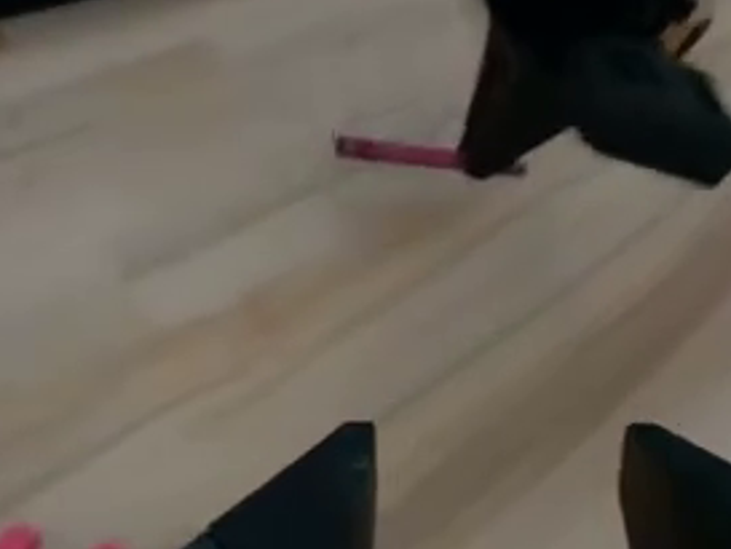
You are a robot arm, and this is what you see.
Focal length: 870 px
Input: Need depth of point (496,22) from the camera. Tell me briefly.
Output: The z-distance from the camera to point (496,22) is 30.9 centimeters.
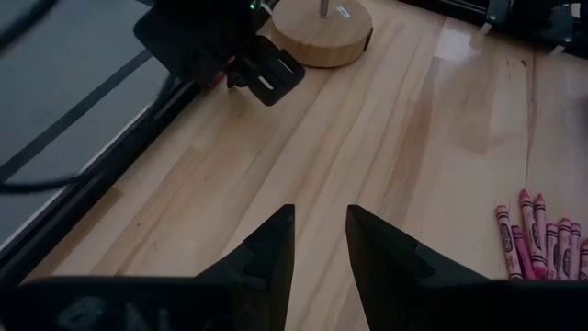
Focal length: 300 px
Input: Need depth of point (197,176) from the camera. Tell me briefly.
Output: The z-distance from the camera to point (197,176) is 30.6 centimeters.
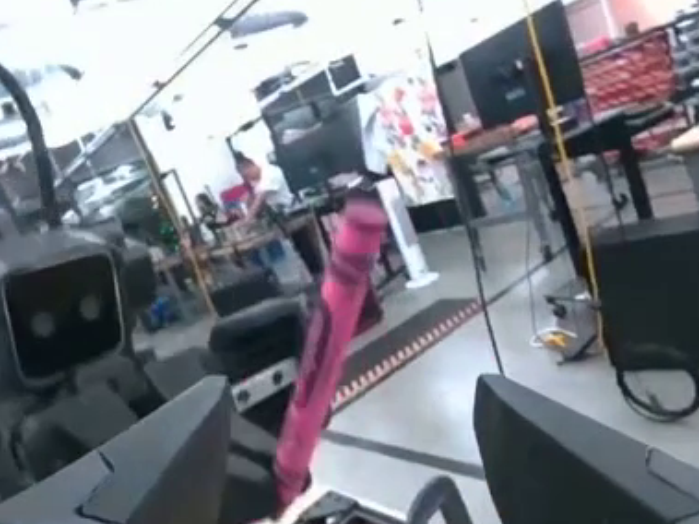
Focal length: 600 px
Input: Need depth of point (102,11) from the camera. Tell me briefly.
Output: The z-distance from the camera to point (102,11) is 473.7 centimeters.
